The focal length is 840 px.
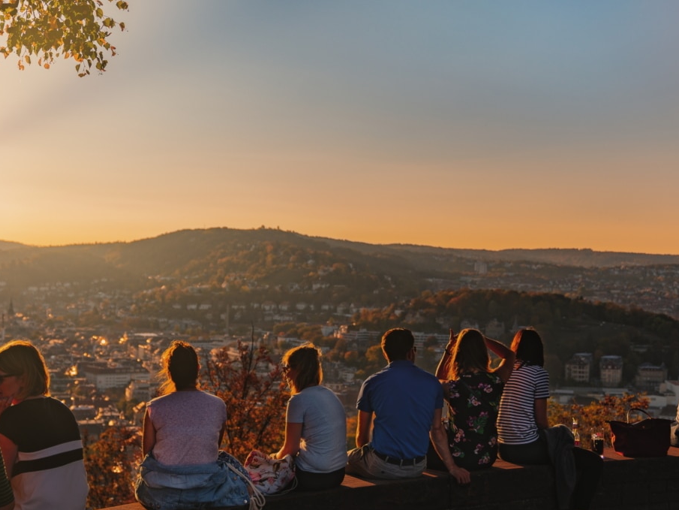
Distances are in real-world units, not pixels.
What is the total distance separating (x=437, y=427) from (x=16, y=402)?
102 inches

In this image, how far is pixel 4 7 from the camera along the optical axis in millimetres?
6075

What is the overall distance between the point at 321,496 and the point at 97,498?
1507 centimetres

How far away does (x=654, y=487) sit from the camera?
6.07 m

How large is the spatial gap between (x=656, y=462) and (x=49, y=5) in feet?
18.7

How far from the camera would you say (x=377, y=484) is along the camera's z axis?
5.02 m

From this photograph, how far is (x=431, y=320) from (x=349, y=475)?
5963cm

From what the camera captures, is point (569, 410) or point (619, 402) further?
point (569, 410)

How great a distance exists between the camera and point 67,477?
385 centimetres

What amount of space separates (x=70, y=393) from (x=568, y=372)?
102 ft

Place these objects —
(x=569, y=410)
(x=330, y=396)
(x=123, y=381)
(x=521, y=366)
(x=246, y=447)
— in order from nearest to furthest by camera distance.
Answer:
(x=330, y=396), (x=521, y=366), (x=246, y=447), (x=569, y=410), (x=123, y=381)

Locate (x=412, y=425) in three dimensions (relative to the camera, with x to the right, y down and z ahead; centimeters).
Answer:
(45, 106, 519)

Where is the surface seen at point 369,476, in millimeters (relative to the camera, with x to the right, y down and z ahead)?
(188, 1384, 5225)

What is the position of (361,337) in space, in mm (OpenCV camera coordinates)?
(1532, 5768, 58549)

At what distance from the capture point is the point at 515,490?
5564 mm

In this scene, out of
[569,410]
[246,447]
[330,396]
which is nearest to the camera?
[330,396]

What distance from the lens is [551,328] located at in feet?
199

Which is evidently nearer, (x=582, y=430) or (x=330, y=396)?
(x=330, y=396)

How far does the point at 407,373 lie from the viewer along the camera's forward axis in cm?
523

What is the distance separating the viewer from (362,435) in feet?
17.4

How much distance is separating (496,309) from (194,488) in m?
59.0

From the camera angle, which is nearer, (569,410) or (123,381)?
(569,410)

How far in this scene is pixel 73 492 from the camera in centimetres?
384
